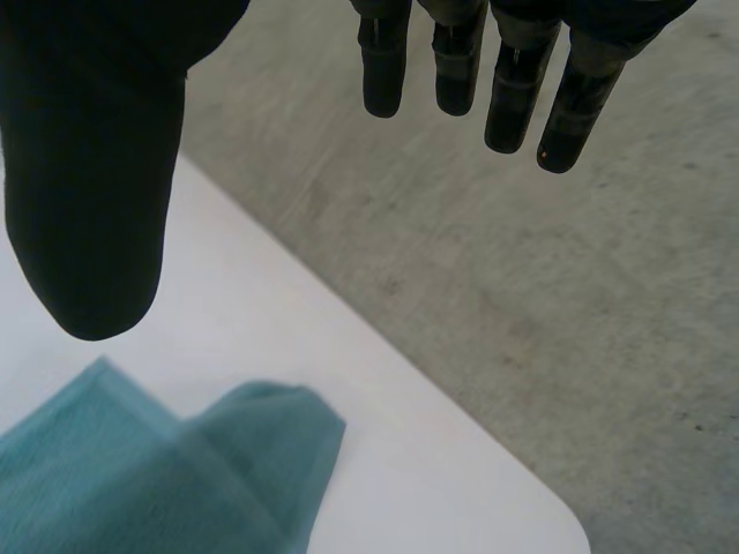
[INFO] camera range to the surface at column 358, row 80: 66.8 cm
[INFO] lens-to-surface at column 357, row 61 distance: 66.4 cm
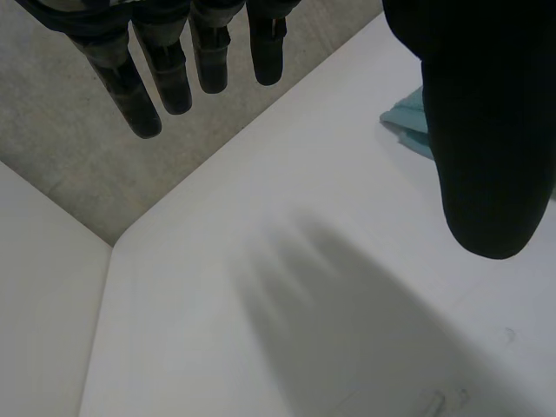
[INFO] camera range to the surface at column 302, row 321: 22.5 cm
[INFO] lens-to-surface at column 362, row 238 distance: 24.6 cm
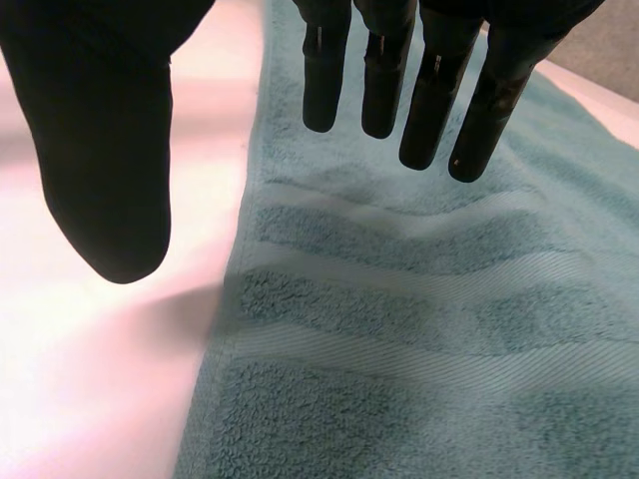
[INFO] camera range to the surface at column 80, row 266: 15.6 cm
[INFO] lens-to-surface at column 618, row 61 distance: 65.1 cm
